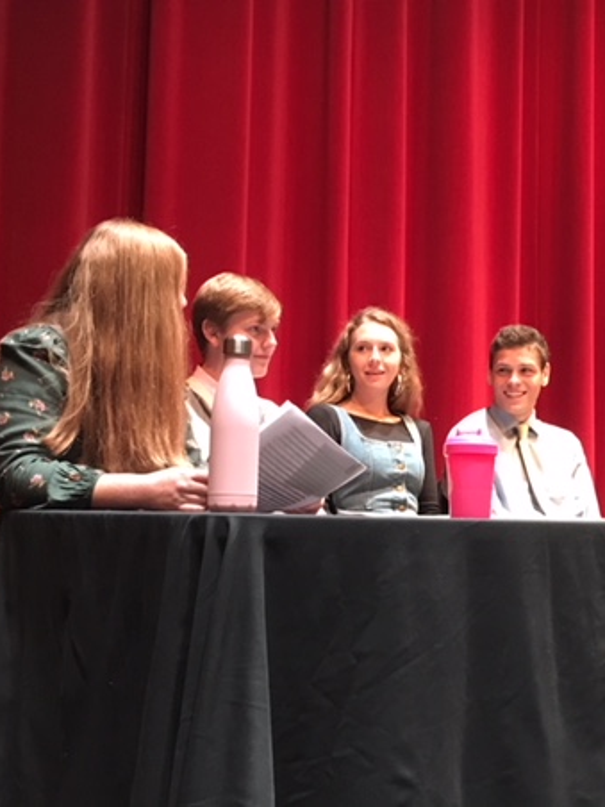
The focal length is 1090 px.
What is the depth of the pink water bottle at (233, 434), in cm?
122.5
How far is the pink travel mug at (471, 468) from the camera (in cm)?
141.8
